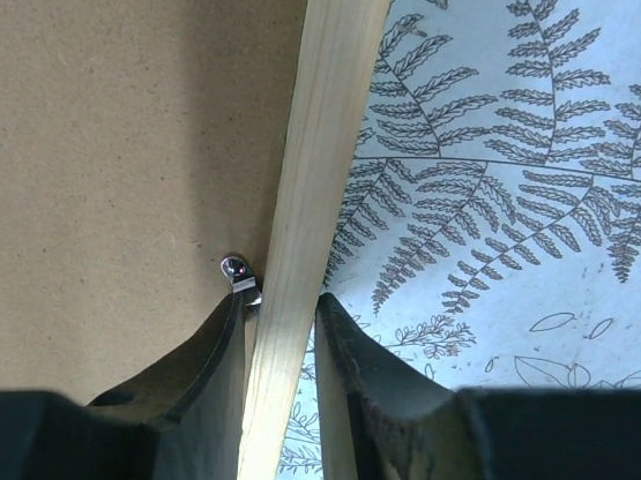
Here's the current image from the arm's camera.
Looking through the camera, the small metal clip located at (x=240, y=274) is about 5.7 inches away.
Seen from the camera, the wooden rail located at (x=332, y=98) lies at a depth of 4.4 inches.
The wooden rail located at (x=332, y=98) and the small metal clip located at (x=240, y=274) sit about 2.3 inches from each other.
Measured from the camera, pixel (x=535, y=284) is 5.6 inches away.
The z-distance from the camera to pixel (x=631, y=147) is 4.7 inches.
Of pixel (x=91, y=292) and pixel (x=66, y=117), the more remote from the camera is pixel (x=91, y=292).
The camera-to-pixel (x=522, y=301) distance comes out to 5.8 inches.
